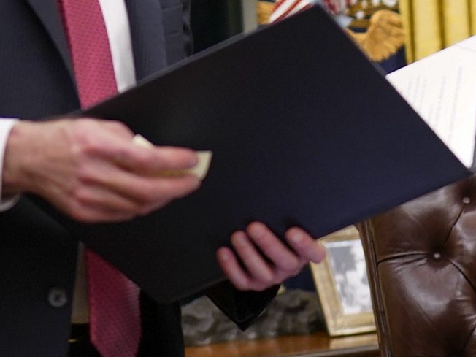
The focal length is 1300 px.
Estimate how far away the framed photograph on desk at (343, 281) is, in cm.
318.0
